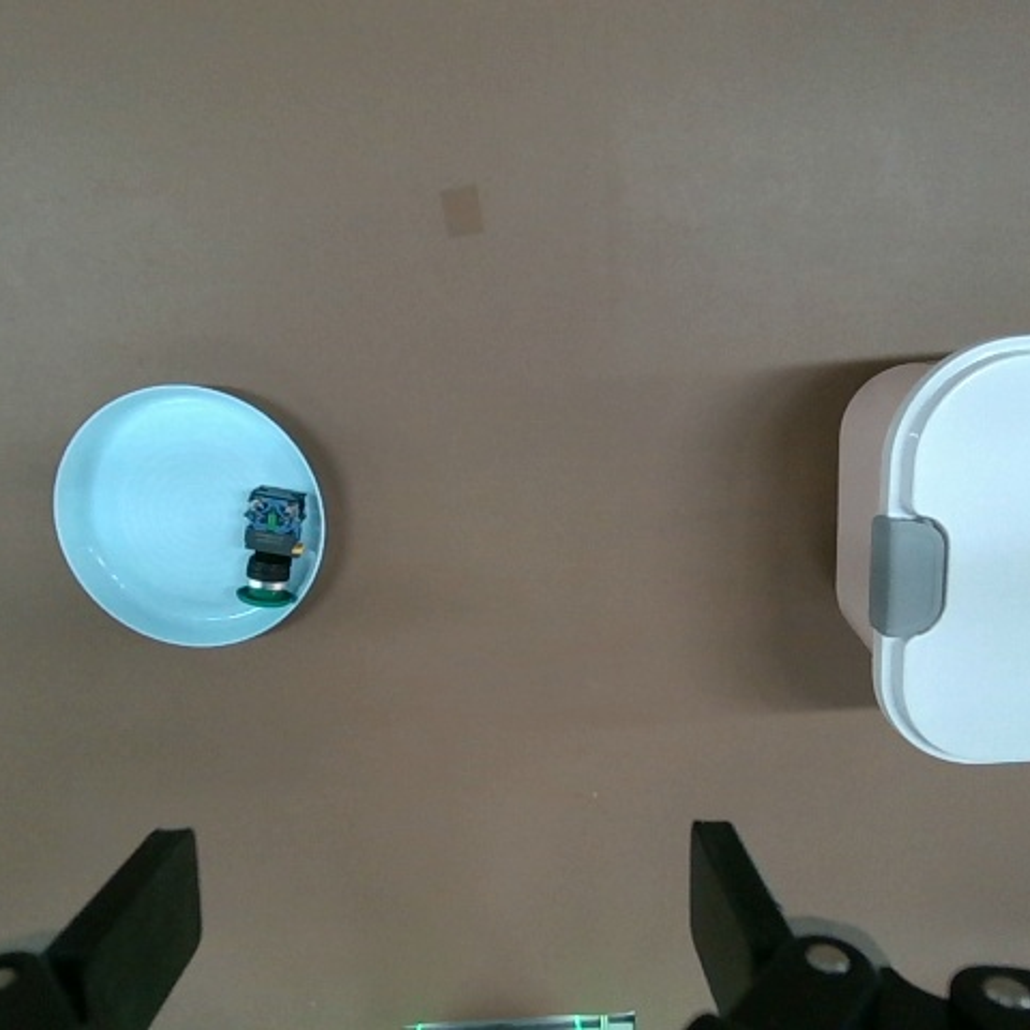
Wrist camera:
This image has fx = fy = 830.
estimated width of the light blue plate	183 millimeters
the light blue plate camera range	573 millimeters
